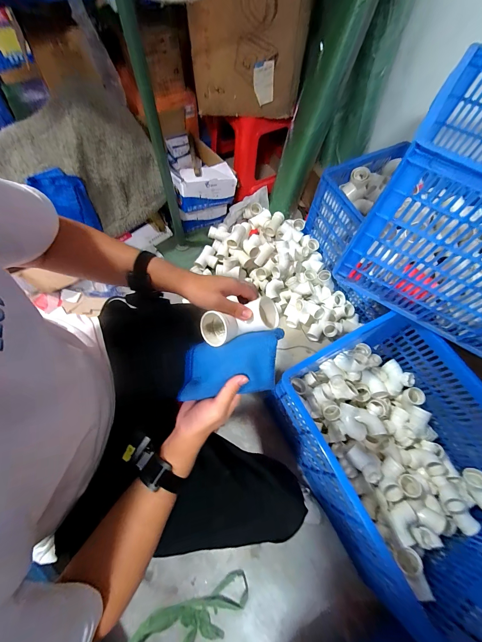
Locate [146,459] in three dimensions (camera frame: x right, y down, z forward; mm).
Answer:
(-132, 195, 367)

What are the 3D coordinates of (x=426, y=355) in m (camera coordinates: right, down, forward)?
(0.555, 0.104, 0.786)

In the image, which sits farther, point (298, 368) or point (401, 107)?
point (401, 107)

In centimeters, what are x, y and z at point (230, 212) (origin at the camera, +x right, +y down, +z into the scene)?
(-5.3, -54.1, 130.1)

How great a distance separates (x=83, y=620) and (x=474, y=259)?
79.4 cm

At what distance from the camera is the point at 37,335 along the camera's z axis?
0.943 feet

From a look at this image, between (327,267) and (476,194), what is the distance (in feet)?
2.453

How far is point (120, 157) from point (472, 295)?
3.680 feet

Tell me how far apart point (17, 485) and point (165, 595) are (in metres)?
0.835

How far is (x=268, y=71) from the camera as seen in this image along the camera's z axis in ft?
2.848

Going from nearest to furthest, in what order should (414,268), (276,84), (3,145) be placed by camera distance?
(414,268), (3,145), (276,84)

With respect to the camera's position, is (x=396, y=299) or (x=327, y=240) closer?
(x=396, y=299)

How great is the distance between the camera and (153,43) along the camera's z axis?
100.0cm

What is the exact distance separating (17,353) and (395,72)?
5.086 ft

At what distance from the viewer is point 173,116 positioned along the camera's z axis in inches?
48.03

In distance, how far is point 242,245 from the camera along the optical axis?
1202 mm

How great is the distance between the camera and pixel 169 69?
106.8cm

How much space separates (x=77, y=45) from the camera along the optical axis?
0.859 meters

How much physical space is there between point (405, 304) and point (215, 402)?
0.644 meters

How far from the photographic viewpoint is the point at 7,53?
1310 millimetres

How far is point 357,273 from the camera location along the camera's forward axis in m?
0.750

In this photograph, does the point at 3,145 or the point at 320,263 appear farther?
the point at 320,263

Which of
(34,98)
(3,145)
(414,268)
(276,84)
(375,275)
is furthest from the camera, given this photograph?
(34,98)
